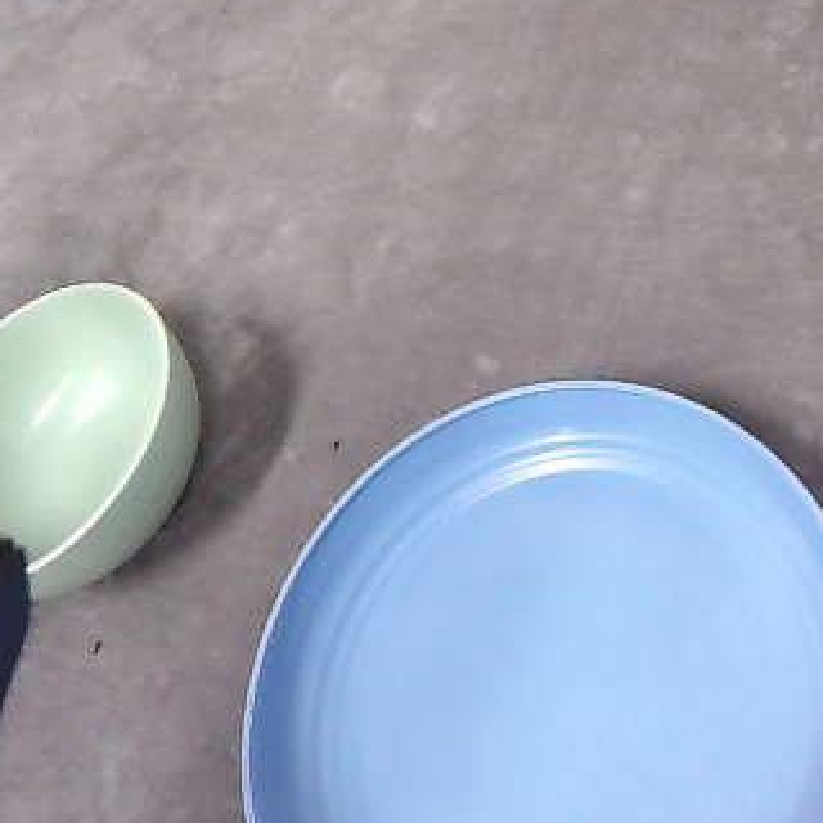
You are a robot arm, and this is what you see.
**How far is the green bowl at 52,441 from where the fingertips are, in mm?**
445 mm

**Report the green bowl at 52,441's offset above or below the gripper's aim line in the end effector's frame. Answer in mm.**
181 mm down

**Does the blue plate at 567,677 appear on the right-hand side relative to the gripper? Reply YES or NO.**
YES

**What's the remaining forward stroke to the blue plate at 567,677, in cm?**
18.8 cm

